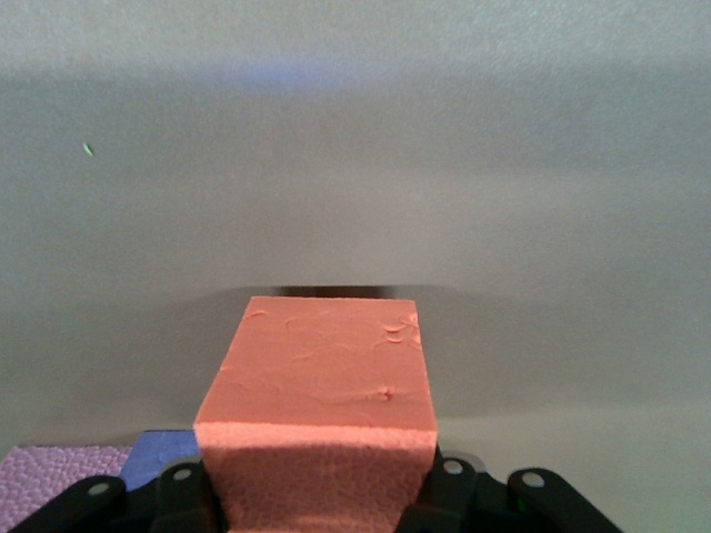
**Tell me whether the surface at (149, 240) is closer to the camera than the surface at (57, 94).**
Nope.

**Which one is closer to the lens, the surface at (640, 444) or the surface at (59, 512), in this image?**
The surface at (59, 512).

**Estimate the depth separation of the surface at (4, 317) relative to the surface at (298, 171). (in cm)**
Around 2.3 centimeters.

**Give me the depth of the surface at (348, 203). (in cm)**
Around 15.6 centimeters.

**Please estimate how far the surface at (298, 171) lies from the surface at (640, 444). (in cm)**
Around 21.5 centimeters.

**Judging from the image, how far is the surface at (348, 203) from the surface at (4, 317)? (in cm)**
Around 14.8 centimeters.

